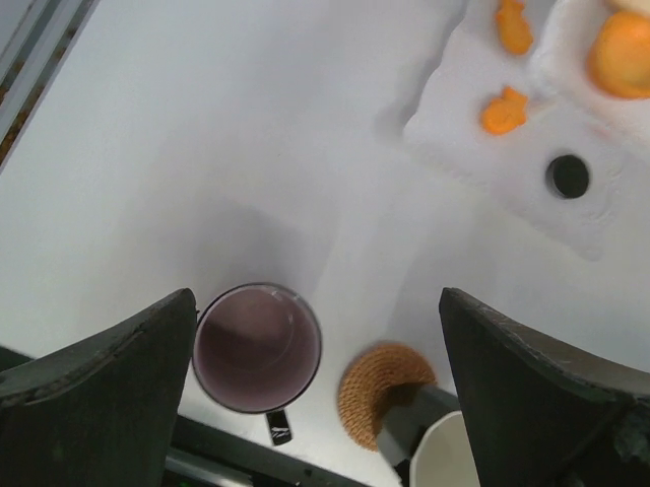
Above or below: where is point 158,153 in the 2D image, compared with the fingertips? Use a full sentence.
Point 158,153 appears above the fingertips in the 2D image.
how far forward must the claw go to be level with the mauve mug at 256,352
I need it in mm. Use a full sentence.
Moving straight along its axis, the tool tip reaches the level of the mauve mug at 256,352 after 87 mm.
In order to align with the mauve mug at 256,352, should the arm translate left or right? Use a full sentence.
Measured against the claw, the mauve mug at 256,352 lies left.
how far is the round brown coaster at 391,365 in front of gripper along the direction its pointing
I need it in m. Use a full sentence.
For the fingertips to be even with the round brown coaster at 391,365, the arm must advance 0.091 m.
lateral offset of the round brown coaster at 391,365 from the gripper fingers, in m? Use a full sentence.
For the fingers to line up with the round brown coaster at 391,365, the hand should shift 0.066 m right.
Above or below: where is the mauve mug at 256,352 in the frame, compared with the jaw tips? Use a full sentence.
The mauve mug at 256,352 appears below the jaw tips in the frame.
